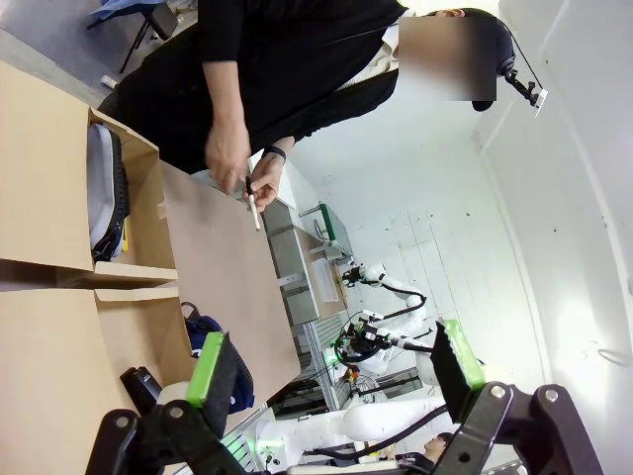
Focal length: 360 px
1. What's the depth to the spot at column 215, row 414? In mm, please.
102 mm.
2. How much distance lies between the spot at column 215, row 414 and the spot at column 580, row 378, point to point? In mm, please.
3390 mm.
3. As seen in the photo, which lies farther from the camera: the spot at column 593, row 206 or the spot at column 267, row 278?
The spot at column 593, row 206.
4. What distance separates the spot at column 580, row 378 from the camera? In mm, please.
2331 mm.
